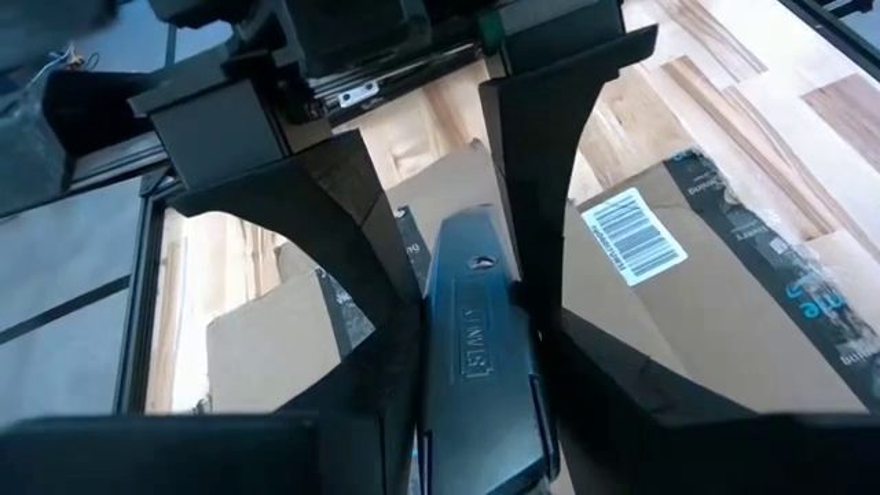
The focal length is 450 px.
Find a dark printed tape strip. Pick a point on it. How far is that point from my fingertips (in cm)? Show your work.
Where the fingertips would meet: at (484, 329), depth: about 11.0 cm
Dark printed tape strip: at (787, 272), depth: about 31.4 cm
Forward = object depth - fingertip depth = 31.4 - 11.0 = 20.4 cm
Right of the fingertips: about 23.5 cm
Down from the fingertips: about -0.4 cm
Straight-line distance = sqrt(forward^2 + right^2 + down^2) = sqrt(20.4^2 + 23.5^2 + (-0.4)^2) = 31.1 cm
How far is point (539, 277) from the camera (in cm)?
10.9
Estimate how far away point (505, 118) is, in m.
0.087
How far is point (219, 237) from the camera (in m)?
0.526
